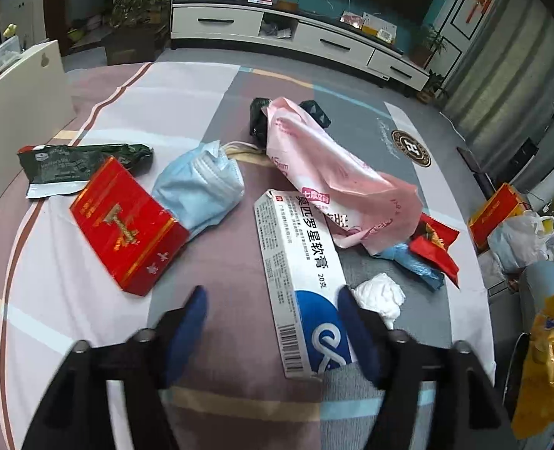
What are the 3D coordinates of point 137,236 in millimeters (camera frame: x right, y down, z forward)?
(-83, 7, 123)

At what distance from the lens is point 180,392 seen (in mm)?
112

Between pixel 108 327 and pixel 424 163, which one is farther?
pixel 424 163

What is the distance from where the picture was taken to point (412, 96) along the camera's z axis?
173.8cm

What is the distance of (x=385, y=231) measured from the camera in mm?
159

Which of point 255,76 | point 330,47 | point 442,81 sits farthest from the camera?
point 442,81

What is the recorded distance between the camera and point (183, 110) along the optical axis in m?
0.236

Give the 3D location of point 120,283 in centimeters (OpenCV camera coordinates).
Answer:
(-9.3, 3.5, 11.6)

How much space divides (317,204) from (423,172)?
0.806 feet

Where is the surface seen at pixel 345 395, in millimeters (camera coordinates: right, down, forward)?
(51, 122, 133)

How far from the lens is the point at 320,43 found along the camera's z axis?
50.71 inches

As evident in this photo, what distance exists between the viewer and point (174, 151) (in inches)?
7.98

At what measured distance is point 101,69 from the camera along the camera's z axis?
0.260 metres

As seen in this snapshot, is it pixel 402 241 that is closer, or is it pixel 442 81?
pixel 402 241

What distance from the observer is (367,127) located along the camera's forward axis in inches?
12.24

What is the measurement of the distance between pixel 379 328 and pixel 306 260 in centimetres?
7.6

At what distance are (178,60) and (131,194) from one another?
1.518m

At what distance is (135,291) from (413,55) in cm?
242.3

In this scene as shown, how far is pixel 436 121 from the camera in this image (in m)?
1.645

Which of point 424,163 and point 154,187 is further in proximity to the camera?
point 424,163

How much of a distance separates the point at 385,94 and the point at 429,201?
1.743m

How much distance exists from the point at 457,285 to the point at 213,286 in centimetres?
20.6

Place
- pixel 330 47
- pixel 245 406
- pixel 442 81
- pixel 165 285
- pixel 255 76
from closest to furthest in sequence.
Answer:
pixel 245 406
pixel 165 285
pixel 255 76
pixel 330 47
pixel 442 81
